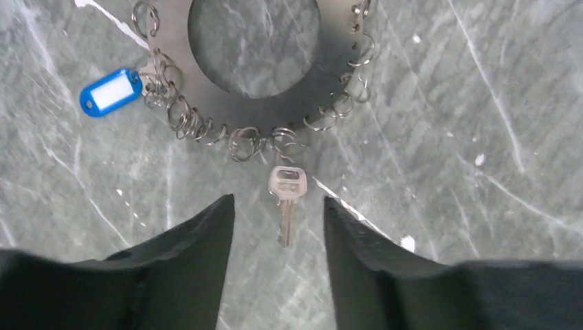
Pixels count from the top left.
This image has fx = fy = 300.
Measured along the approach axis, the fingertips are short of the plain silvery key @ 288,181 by 4.2 cm.
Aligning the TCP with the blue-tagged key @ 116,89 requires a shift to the left.
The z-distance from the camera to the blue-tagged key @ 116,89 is 20.2 cm.
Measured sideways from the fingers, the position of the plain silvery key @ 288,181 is 0.4 cm to the right.
